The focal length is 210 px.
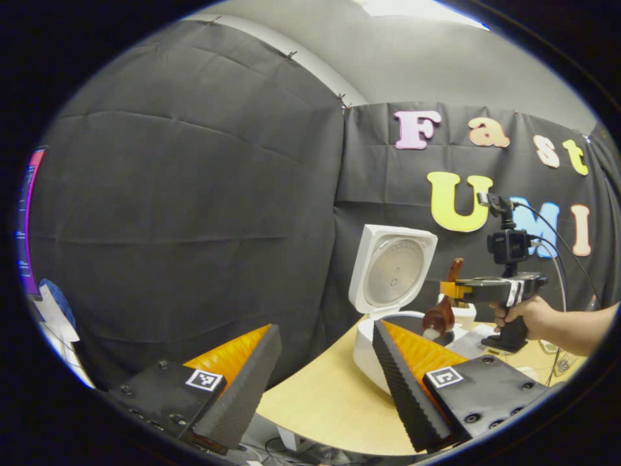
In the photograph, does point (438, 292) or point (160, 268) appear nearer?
point (160, 268)

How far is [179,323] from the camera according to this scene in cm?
53.7

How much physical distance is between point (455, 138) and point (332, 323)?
1.448 meters

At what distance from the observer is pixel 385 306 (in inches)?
21.51

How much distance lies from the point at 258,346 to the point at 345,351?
57.0 centimetres

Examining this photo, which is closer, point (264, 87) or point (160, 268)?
point (160, 268)

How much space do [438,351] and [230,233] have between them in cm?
72.0

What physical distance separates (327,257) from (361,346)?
0.754 m

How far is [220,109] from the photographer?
571 millimetres

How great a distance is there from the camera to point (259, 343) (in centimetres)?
11.3

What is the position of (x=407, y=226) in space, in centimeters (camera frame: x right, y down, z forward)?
(48.8, -4.1, 96.2)

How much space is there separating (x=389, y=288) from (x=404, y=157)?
2.877 ft

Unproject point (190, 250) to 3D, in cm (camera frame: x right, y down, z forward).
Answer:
(-38.8, 6.1, 58.4)

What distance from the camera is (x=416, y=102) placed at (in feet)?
3.236

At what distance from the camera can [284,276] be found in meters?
0.928

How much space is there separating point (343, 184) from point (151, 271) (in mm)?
1099

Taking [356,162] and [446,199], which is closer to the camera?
[446,199]

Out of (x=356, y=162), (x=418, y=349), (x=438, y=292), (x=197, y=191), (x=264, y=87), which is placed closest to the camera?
(x=418, y=349)

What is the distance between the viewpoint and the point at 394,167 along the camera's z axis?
1.044 m

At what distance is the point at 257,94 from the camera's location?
685 mm

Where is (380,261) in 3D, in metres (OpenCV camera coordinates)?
(0.170, 0.078, 0.482)

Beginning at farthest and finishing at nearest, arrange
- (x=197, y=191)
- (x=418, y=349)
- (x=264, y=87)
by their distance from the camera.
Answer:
(x=264, y=87)
(x=197, y=191)
(x=418, y=349)

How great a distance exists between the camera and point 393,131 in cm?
107.0
